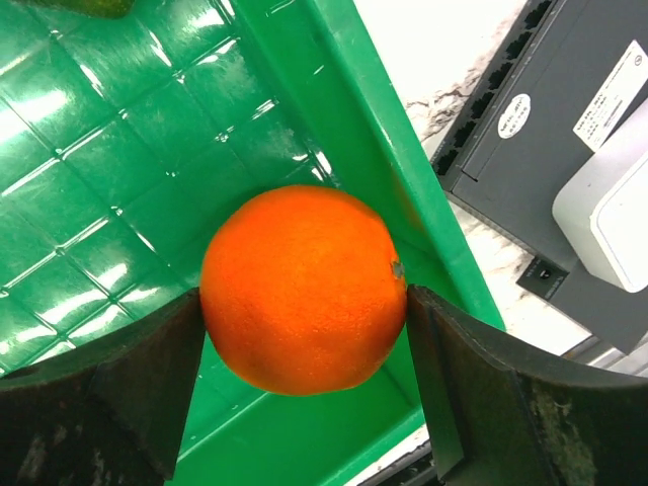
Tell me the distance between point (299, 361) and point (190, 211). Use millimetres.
approx 82 millimetres

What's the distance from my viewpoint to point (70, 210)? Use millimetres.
Roughly 148 millimetres.

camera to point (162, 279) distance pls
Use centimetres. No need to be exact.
The camera is 17 centimetres from point (162, 279).

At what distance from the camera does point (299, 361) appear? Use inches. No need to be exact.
4 inches, roughly.

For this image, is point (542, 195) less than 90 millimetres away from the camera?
nope

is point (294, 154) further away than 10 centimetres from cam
yep

